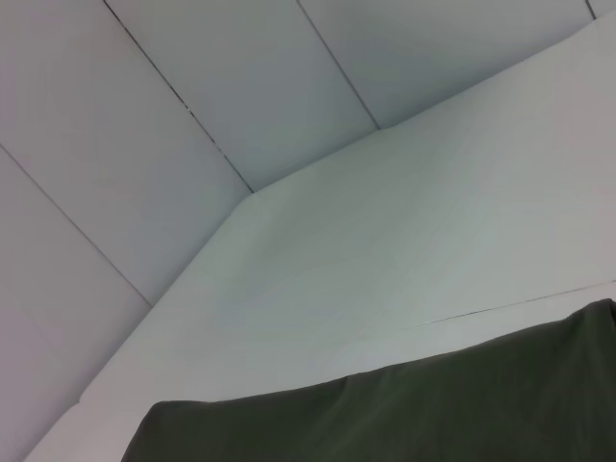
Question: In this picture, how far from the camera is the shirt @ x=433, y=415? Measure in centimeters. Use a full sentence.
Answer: The camera sees the shirt @ x=433, y=415 at a depth of 40.9 centimeters.

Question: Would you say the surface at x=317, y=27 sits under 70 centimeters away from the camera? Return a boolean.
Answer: False

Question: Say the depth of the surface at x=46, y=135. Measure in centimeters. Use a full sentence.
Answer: Looking through the camera, the surface at x=46, y=135 is about 103.1 centimeters away.

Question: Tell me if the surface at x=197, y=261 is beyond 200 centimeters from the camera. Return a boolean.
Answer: False

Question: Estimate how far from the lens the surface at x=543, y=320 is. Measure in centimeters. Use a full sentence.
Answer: The camera sees the surface at x=543, y=320 at a depth of 42.4 centimeters.

